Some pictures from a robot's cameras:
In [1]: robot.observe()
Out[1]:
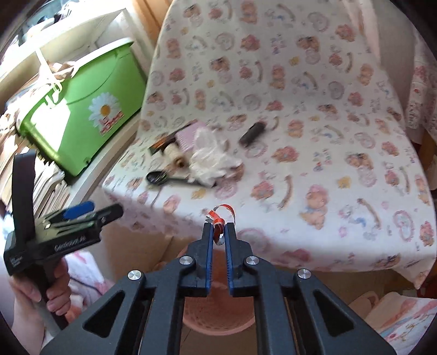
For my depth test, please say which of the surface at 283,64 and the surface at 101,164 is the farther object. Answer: the surface at 101,164
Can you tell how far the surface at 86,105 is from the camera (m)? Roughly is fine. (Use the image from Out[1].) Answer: 0.31 m
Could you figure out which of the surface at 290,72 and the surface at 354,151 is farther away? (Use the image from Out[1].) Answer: the surface at 290,72
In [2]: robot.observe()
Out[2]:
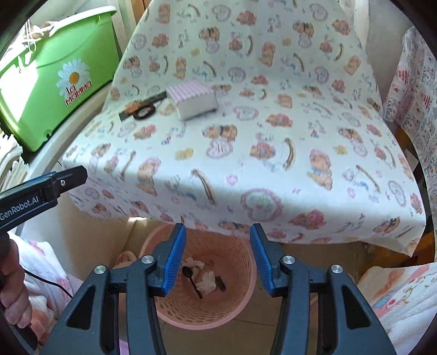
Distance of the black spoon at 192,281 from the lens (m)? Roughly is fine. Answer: 0.43 m
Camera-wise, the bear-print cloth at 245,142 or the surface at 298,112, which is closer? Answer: the bear-print cloth at 245,142
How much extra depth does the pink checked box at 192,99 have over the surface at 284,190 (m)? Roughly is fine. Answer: 0.05 m
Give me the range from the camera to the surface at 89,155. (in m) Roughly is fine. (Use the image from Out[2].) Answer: 0.19 m
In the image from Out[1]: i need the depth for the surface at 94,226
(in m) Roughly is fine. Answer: 0.12 m
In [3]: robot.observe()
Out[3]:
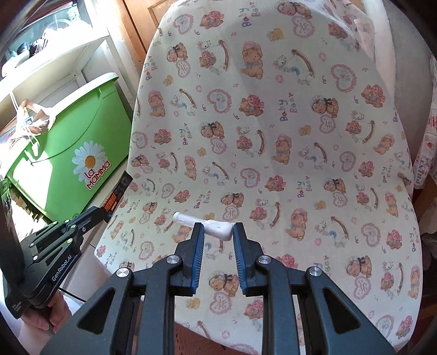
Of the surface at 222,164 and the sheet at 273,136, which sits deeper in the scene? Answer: the surface at 222,164
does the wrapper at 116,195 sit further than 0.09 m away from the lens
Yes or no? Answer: yes
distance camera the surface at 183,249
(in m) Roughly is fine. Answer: 0.09 m
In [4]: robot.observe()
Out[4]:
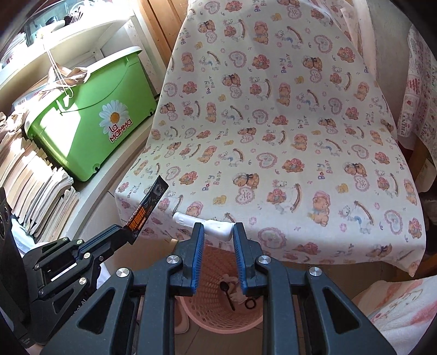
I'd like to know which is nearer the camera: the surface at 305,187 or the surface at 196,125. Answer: the surface at 305,187
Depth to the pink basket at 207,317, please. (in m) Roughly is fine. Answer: 0.32 m
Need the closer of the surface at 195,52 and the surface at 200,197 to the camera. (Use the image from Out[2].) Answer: the surface at 200,197
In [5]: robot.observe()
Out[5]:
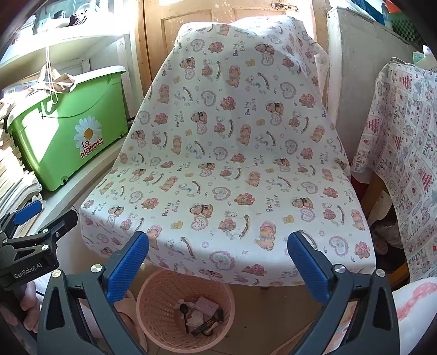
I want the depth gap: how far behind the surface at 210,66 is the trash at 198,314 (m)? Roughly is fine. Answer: 0.15 m
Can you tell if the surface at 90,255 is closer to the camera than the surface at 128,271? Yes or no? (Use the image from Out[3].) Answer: no
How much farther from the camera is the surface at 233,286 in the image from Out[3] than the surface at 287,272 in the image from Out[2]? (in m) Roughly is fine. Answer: 0.10 m
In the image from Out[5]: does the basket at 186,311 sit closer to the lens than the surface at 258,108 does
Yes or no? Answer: no
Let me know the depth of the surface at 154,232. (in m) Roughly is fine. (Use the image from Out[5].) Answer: 0.23 m
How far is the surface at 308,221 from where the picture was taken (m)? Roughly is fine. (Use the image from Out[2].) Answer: 0.12 m
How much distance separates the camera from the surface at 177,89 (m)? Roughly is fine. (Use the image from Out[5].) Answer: 0.33 m
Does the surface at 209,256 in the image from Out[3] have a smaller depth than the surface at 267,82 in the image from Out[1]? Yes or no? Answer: yes
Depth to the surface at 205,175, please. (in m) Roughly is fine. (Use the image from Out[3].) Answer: 0.30 m
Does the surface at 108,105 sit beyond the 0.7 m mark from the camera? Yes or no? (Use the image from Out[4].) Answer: no
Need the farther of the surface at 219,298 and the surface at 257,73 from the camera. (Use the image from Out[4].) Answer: the surface at 219,298
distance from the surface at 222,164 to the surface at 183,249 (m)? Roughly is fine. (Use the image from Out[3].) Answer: 0.20 m
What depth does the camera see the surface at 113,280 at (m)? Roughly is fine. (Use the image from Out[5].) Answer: 0.06 m
